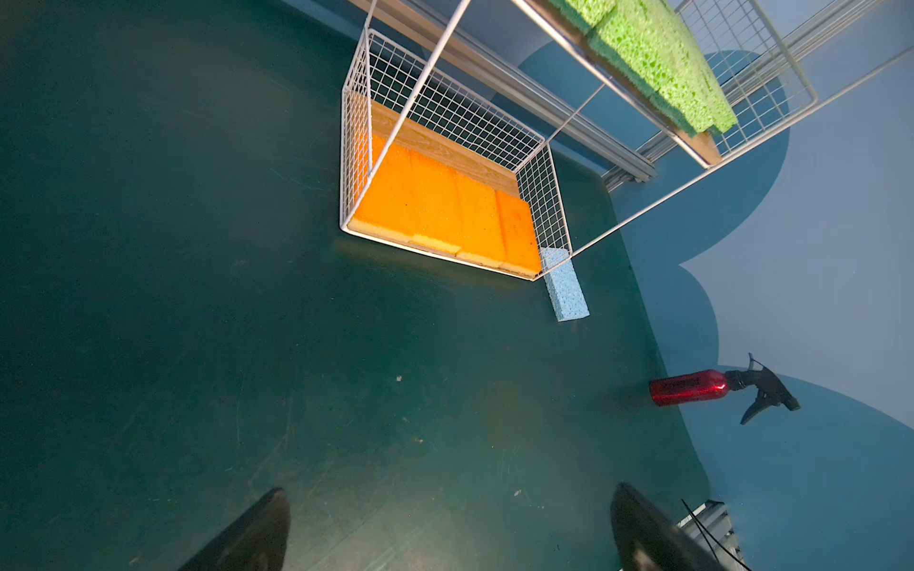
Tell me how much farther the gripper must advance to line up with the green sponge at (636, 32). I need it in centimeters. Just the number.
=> 15.6
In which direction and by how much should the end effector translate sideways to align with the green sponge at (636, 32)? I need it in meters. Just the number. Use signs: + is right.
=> +0.103
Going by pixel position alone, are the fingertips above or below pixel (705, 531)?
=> above
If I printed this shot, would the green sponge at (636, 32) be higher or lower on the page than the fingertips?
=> higher
